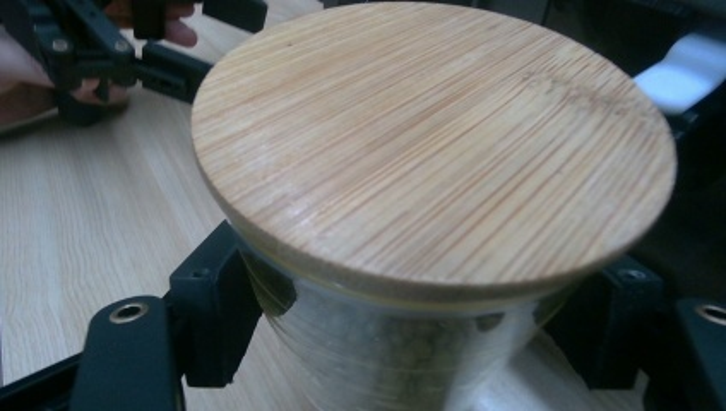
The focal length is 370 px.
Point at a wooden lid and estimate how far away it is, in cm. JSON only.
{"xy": [434, 151], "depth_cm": 5.5}
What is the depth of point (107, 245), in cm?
18.8
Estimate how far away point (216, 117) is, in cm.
5.9
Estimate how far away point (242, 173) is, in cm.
5.1
